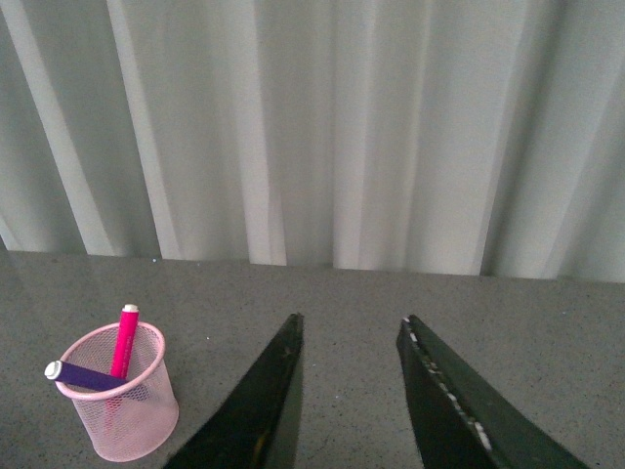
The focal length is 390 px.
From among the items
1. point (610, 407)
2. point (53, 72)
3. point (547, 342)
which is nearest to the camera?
point (610, 407)

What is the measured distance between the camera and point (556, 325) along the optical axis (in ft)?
1.664

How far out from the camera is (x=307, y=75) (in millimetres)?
519

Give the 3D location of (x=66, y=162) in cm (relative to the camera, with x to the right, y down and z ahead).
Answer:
(-37.8, -11.8, 59.2)

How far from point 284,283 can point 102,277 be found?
29.7 cm

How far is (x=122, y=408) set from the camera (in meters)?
0.313

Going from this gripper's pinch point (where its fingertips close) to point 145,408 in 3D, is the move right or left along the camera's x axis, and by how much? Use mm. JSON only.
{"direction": "left", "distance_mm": 152}

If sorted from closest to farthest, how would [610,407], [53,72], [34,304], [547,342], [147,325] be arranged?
1. [147,325]
2. [610,407]
3. [547,342]
4. [53,72]
5. [34,304]

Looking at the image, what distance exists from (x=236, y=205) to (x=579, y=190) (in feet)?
1.664

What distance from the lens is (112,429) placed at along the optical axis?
0.323m

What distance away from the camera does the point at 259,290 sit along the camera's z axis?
0.589m

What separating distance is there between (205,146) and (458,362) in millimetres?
569

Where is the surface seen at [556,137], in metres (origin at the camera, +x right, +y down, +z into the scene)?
(0.322, -0.135, 0.510)

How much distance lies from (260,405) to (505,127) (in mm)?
536

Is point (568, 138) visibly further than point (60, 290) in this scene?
No

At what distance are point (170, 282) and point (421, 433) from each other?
0.583 m

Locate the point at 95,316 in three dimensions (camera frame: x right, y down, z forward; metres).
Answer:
(-0.306, 0.108, 0.542)

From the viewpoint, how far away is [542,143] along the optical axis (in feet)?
1.717

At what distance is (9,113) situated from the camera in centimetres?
57.8

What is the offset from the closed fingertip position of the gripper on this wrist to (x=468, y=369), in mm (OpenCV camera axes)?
(23, 3, -25)

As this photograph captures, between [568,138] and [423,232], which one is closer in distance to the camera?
[568,138]

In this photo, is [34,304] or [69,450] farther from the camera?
[34,304]

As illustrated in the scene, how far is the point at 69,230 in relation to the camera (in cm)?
69.4

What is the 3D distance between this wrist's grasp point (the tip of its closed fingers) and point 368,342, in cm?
40.9

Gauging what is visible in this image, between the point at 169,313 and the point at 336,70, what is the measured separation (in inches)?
15.71

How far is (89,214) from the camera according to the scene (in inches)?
25.24

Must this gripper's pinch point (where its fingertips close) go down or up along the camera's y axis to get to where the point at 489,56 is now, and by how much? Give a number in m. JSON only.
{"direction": "up", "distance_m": 0.242}
